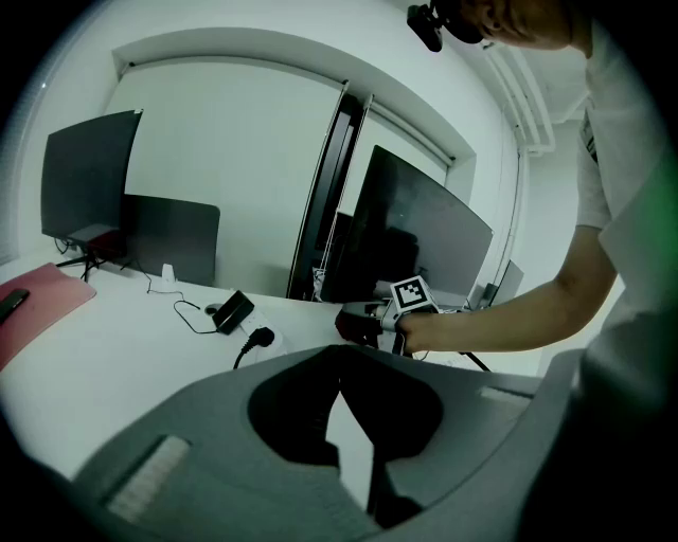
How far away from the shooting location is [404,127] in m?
0.696

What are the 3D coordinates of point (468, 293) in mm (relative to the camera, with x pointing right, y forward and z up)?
(566, 578, -113)

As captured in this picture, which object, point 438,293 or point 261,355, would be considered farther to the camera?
point 438,293

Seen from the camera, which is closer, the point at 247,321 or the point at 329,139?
the point at 247,321

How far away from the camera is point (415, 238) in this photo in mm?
385

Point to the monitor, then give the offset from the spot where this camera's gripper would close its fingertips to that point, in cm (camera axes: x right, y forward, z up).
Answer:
[415,236], offset (19.1, 27.3, 13.4)

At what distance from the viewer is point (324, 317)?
0.492m

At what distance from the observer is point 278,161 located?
0.549 meters

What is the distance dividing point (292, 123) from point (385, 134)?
1.614 ft

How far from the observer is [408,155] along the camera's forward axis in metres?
0.777

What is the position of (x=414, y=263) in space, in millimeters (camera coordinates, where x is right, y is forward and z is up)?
(209, 412, 13)

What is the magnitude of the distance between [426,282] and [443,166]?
98.3cm

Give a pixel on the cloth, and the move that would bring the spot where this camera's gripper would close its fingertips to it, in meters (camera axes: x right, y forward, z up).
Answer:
[354, 322], offset (0.028, 0.241, -0.071)

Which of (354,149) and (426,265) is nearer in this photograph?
(426,265)

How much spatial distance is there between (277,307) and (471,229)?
2.271ft

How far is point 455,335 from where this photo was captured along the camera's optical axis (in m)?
0.218

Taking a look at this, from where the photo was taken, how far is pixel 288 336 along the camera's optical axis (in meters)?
0.363

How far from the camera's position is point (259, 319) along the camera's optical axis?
12.22 inches

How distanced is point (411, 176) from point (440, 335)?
34.1 cm
